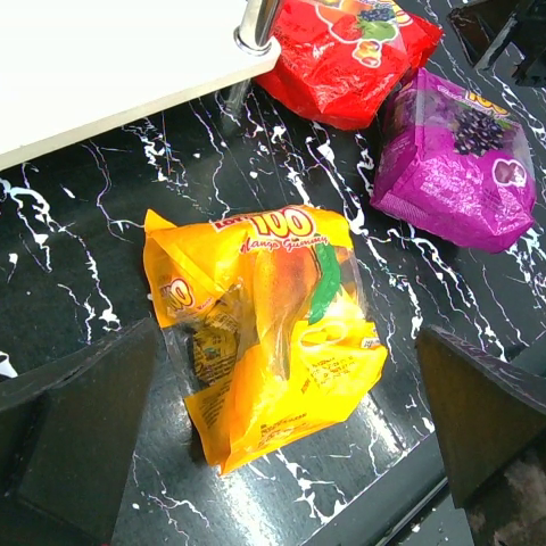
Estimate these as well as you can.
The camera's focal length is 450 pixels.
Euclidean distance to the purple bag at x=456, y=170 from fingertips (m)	0.267
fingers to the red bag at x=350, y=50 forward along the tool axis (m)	0.302
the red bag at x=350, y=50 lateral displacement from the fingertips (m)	right 0.047
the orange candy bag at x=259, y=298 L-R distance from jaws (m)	left 0.018
